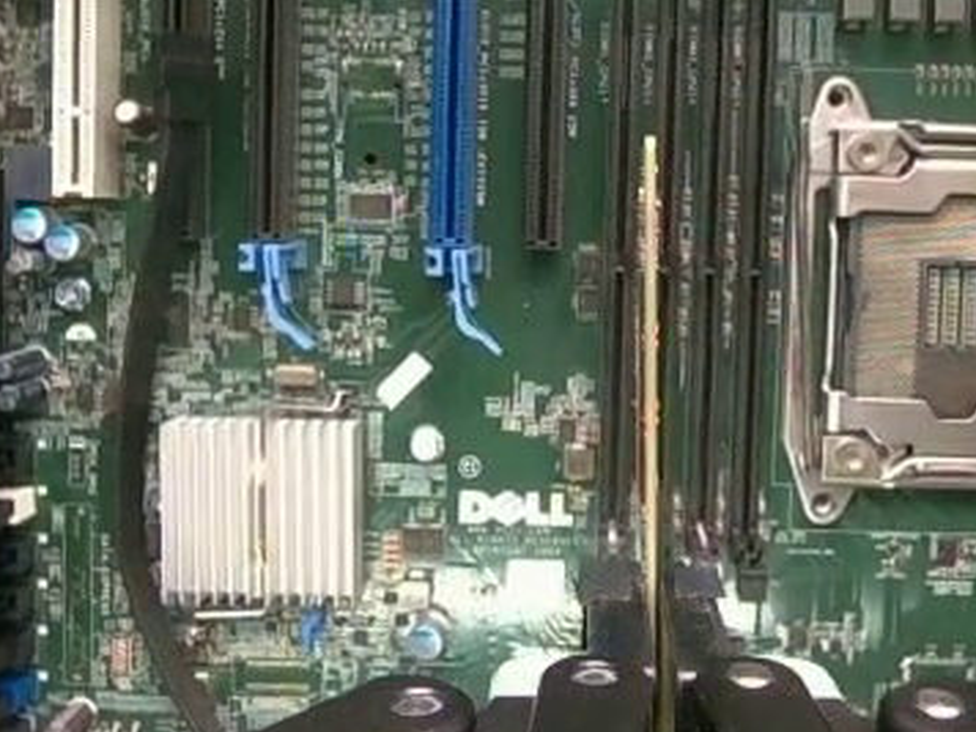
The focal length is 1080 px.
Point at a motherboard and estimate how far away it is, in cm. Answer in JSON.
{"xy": [755, 67], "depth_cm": 24.6}
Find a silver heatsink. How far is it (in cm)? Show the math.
Pixel: (261, 492)
Endpoints: (160, 512), (360, 512)
Size in the image = 360 - 160 = 200 px
True size ~ 4.5 cm
Distance from the camera = focal length * true size / size in the image = 1080 * 4.5 / 200 = 24.3 cm
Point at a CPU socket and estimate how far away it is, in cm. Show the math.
Pixel: (955, 253)
Endpoints: (948, 489), (956, 125)
Size in the image = sqrt((956 - 948)**2 + (489 - 125)**2) = 364 px
True size ~ 8.3 cm
Distance from the camera = focal length * true size / size in the image = 1080 * 8.3 / 364 = 24.6 cm
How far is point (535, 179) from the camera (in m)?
0.244
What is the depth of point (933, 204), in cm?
24.4
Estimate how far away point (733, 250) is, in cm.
24.9
